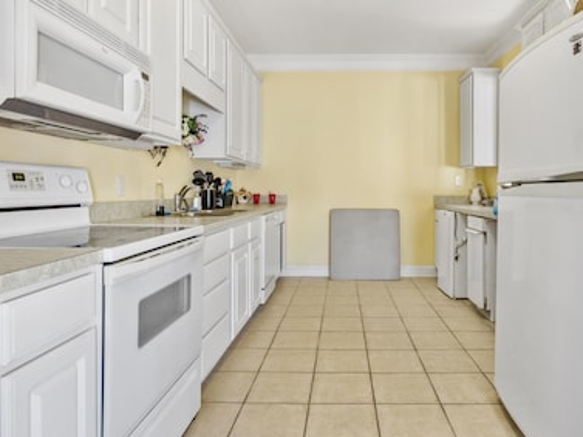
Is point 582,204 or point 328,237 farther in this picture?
point 328,237

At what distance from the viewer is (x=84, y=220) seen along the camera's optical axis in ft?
6.58

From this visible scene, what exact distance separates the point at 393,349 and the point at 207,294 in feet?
4.26

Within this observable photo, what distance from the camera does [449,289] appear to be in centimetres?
402

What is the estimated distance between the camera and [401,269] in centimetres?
485

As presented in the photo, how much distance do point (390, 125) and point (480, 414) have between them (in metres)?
3.42

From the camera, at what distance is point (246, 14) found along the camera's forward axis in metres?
3.70

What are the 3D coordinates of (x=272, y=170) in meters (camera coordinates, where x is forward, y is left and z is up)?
(4.98, 0.19, 0.57)

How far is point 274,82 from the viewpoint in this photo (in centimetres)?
488

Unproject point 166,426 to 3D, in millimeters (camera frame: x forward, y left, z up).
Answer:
(1682, 446, -759)

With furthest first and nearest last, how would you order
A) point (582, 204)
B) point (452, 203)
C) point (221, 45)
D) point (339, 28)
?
point (452, 203), point (339, 28), point (221, 45), point (582, 204)

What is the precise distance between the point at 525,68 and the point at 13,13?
5.70 ft

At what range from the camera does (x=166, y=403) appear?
5.53ft

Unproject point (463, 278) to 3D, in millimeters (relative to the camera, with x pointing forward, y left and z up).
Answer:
(3846, -1594, -549)

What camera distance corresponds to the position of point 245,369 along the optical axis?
2.57 metres

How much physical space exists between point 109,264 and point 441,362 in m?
2.06

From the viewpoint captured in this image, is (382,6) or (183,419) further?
(382,6)

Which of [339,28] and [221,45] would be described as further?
[339,28]

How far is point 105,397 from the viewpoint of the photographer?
127 centimetres

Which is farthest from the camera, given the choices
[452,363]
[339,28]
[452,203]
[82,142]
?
[452,203]

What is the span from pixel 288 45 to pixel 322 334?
2.99m

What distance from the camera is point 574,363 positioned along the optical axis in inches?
52.8

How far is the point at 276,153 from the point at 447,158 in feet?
6.44
